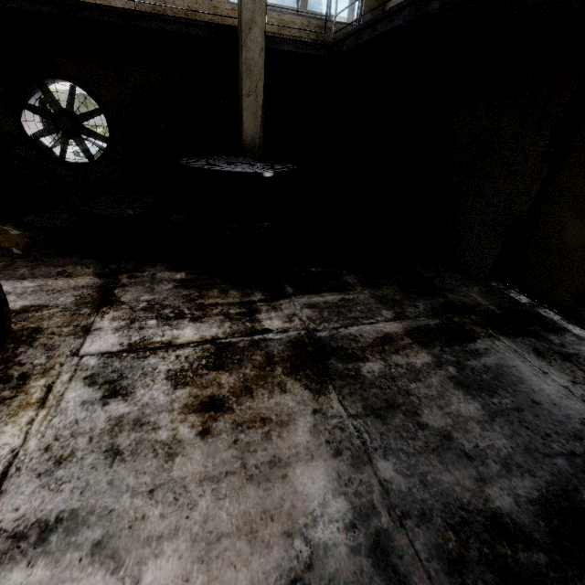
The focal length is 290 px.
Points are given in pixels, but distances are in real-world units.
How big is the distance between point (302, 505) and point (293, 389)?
1.11 m

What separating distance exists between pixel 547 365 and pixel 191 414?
4.42 m

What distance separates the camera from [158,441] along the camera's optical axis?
2557mm

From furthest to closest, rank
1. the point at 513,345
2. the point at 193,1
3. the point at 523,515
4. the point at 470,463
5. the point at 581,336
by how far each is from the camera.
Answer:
the point at 193,1 → the point at 581,336 → the point at 513,345 → the point at 470,463 → the point at 523,515

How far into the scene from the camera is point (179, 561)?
1.88m

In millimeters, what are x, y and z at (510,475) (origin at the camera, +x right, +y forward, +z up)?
(1876, 2518, -1577)

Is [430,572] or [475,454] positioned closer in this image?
[430,572]

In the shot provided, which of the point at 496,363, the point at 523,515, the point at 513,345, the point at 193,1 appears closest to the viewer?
the point at 523,515

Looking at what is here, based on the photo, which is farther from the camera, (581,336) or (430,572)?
(581,336)

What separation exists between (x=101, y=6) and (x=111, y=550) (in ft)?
25.6

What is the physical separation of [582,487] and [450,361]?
154 centimetres

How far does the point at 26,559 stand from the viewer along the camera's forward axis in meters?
1.84

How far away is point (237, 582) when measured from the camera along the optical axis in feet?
5.97

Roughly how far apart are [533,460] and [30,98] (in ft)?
40.2

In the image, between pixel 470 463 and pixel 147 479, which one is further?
pixel 470 463

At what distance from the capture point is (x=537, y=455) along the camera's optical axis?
2699 millimetres

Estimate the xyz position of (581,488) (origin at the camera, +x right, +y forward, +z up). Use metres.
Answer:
(2.44, 2.47, -1.65)

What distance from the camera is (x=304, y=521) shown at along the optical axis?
212 centimetres

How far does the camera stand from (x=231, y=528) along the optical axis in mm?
2055

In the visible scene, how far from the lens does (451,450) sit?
106 inches

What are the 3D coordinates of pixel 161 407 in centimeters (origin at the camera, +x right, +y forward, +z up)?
(-128, 286, -112)

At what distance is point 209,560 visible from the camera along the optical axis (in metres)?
1.90

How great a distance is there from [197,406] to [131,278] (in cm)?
310
